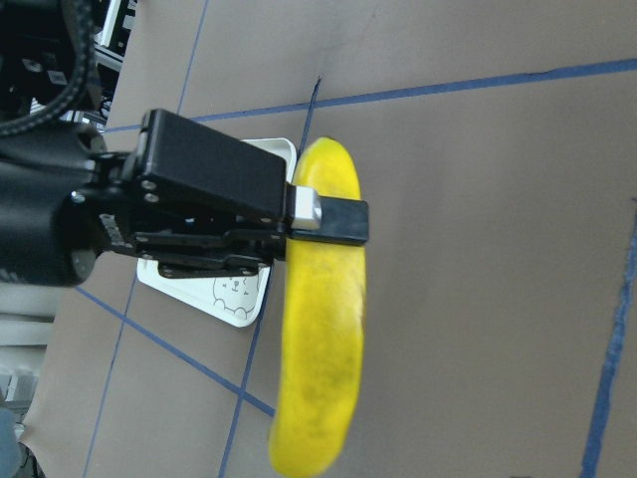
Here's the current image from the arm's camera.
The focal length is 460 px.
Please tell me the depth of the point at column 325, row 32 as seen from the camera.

That's 640 mm.

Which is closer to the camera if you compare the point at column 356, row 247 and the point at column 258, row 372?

The point at column 356, row 247.

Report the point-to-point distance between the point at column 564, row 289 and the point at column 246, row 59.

Roughly 622 mm.

